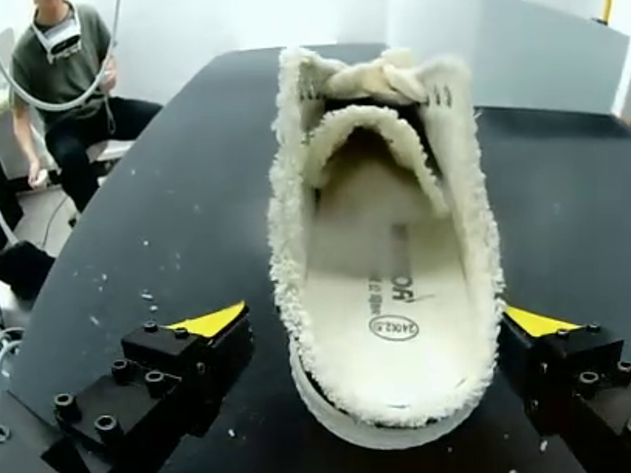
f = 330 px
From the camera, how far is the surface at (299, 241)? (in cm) From the viewpoint of this photo, the surface at (299, 241) is 10.8 centimeters away.
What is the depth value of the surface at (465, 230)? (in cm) The scene depth at the surface at (465, 230) is 10.4 centimeters.
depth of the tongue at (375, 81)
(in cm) In this image, the depth of the tongue at (375, 81) is roughly 17.6 centimeters.
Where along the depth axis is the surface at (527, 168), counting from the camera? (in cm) Along the camera's viewing axis, the surface at (527, 168) is 22.8 centimeters out.
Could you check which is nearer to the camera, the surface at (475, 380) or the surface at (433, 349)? Between the surface at (475, 380) and the surface at (433, 349), the lens is nearest to the surface at (475, 380).
